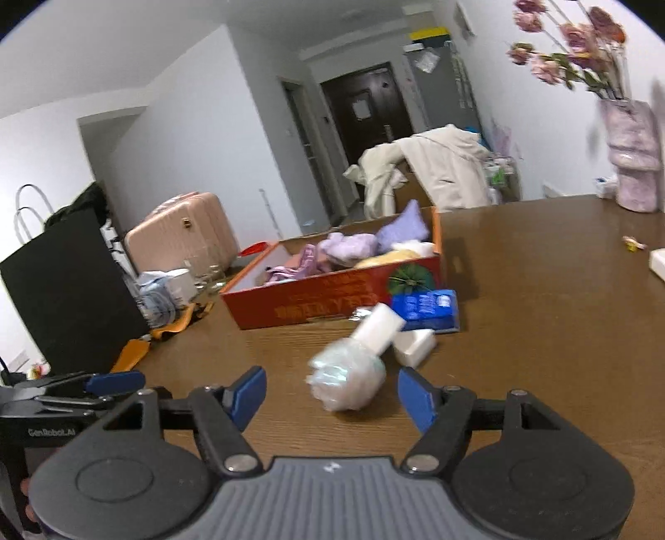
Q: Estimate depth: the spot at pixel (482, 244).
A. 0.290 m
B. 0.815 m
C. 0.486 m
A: C
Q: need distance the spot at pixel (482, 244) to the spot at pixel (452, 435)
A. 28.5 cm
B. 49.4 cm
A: B
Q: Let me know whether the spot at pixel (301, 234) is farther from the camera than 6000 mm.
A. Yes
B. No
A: B
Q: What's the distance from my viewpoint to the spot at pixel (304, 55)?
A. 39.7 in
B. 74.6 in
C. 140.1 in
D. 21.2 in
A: C
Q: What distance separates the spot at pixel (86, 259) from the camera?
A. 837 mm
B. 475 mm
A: B
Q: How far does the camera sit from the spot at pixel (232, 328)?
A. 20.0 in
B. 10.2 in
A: A
